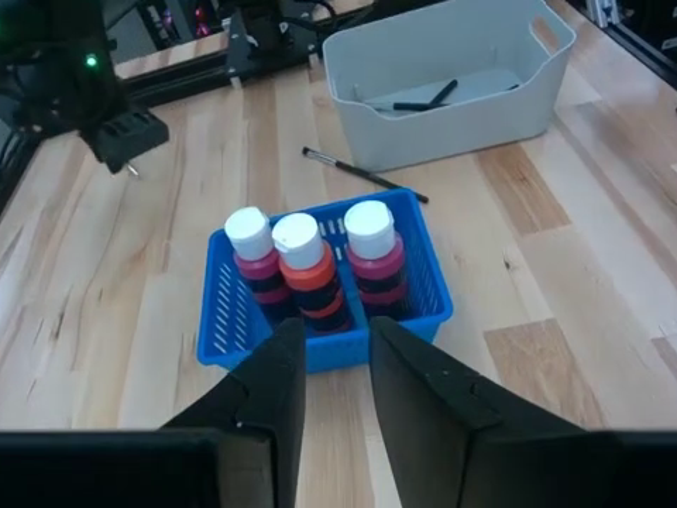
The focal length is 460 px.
The spot at column 624, row 263 sits 325 millimetres from the camera.
The spot at column 549, row 359 lies at roughly 291 millimetres from the camera.
From the viewpoint of this photo, the spot at column 553, row 148 is 411 millimetres away.
The estimated depth of the spot at column 529, row 370 from the camera is 289 millimetres.
